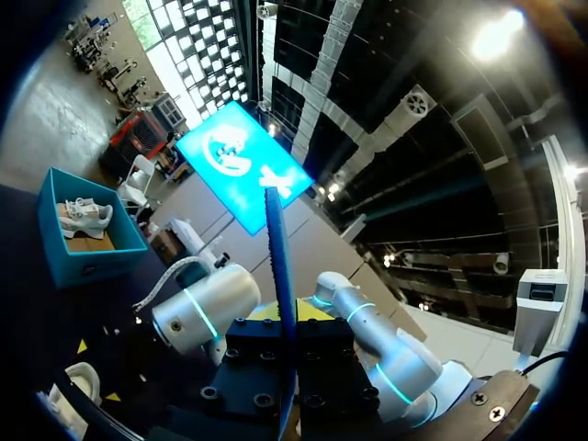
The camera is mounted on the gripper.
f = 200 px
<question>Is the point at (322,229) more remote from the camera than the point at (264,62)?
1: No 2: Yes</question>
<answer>1: No</answer>
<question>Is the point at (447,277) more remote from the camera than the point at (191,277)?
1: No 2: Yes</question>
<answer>2: Yes</answer>
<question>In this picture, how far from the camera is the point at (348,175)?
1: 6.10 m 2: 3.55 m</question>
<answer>1: 6.10 m</answer>
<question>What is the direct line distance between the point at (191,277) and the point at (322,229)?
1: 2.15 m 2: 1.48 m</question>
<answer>2: 1.48 m</answer>
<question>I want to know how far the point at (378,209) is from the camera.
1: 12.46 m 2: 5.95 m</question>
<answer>2: 5.95 m</answer>
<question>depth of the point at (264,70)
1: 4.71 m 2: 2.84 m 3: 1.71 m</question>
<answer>1: 4.71 m</answer>
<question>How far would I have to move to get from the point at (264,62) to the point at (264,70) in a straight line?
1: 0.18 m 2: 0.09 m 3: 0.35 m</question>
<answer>3: 0.35 m</answer>
